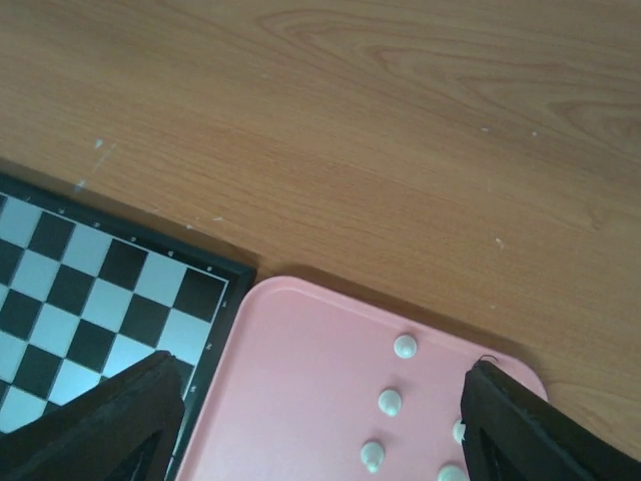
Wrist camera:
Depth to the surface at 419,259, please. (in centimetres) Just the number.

28.8

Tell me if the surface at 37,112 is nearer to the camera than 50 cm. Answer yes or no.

Yes.

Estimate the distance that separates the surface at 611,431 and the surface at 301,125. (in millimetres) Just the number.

308

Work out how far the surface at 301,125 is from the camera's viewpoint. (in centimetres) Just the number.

30.6

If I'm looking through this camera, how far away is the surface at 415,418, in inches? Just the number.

10.8

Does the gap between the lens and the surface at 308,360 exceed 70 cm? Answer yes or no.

No.

